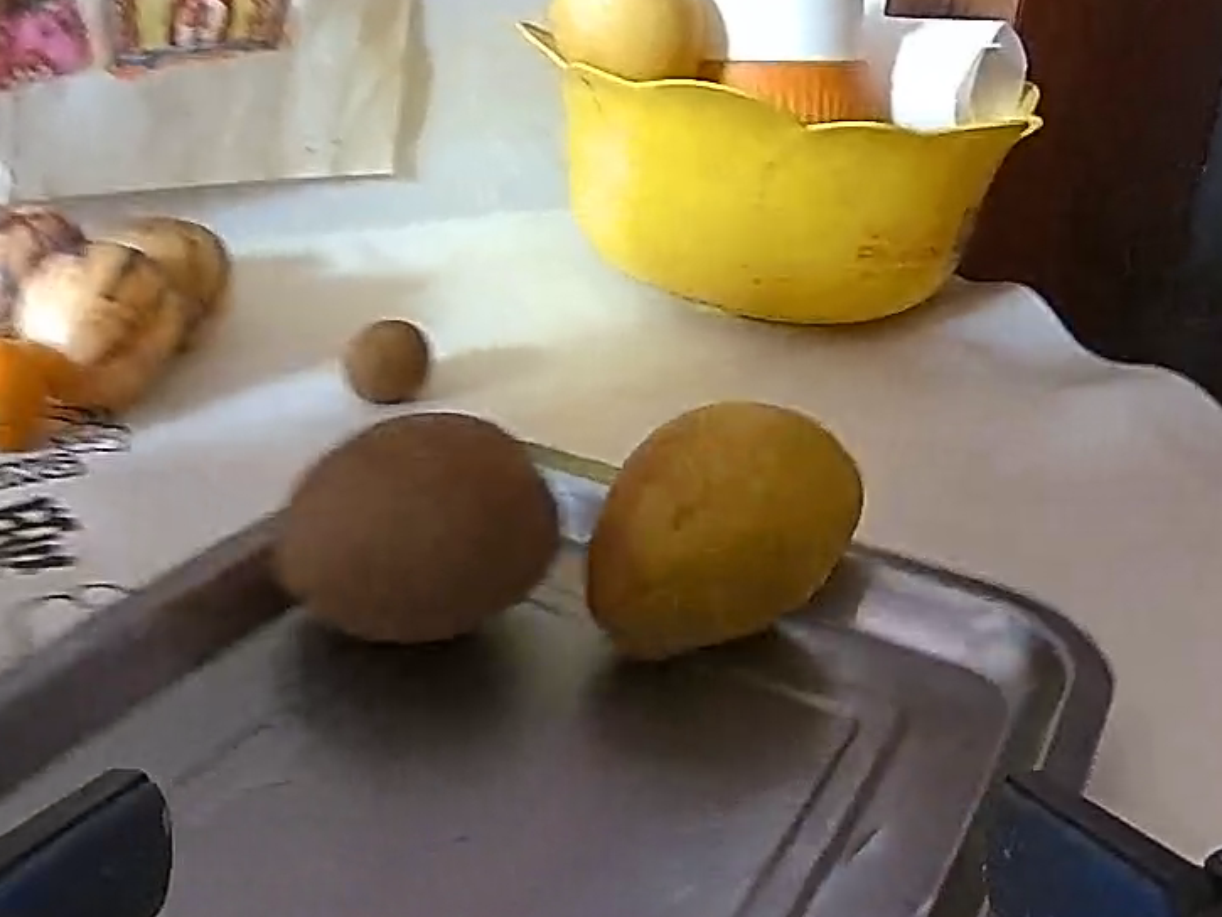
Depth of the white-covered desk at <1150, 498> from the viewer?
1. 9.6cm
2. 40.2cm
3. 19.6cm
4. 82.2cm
2. 40.2cm
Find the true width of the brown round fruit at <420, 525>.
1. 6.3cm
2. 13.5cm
1. 6.3cm
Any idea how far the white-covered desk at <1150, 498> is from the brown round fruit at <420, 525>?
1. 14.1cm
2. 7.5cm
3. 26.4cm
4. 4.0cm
3. 26.4cm
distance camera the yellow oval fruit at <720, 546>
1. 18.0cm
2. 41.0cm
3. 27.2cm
3. 27.2cm
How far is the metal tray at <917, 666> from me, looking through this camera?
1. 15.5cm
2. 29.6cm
2. 29.6cm
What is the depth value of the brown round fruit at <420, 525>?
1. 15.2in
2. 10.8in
2. 10.8in
